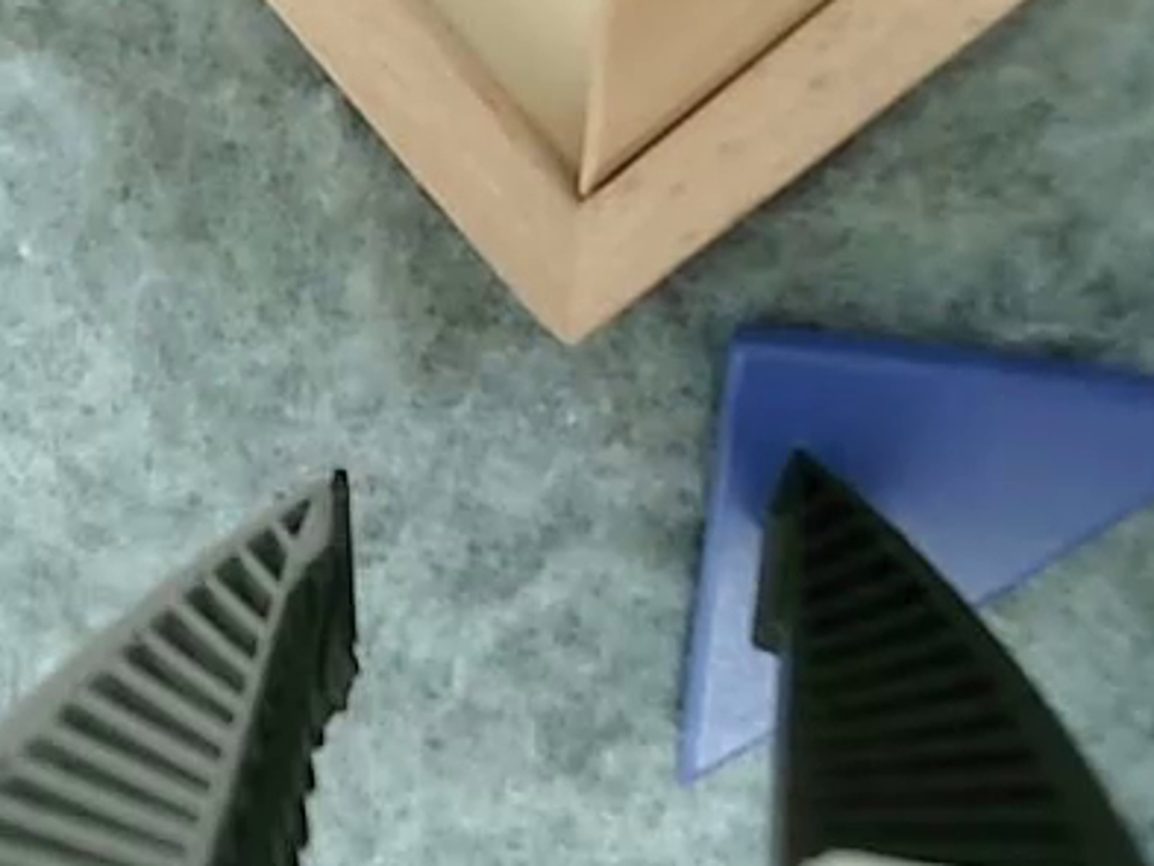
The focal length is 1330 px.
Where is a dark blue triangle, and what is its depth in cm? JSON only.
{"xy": [988, 450], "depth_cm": 12.1}
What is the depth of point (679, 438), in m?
0.129
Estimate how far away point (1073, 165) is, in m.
0.118
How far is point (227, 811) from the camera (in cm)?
8.7
